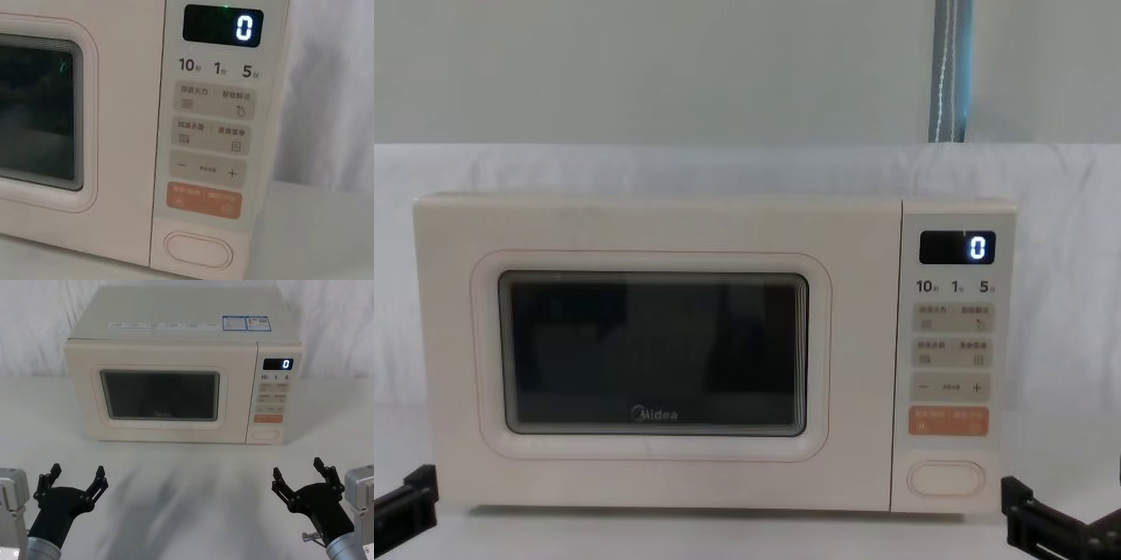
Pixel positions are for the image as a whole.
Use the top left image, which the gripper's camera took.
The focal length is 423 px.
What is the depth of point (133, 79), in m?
0.307
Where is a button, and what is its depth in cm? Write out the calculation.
Pixel: (200, 249)
Endpoints: (163, 243), (233, 257)
Span in pixels = sqrt((233 - 163)^2 + (257 - 243)^2) = 71 px
Physical span ≈ 5.8 cm
Distance = focal length * physical span / span in pixels = 423 * 5.8 / 71 = 34.6 cm
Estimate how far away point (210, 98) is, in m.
0.297
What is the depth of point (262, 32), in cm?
27.3
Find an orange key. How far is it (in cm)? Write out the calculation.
Pixel: (203, 201)
Endpoints: (167, 193), (240, 207)
Span in pixels = sqrt((240 - 167)^2 + (207 - 193)^2) = 74 px
Physical span ≈ 5.8 cm
Distance = focal length * physical span / span in pixels = 423 * 5.8 / 74 = 33.2 cm
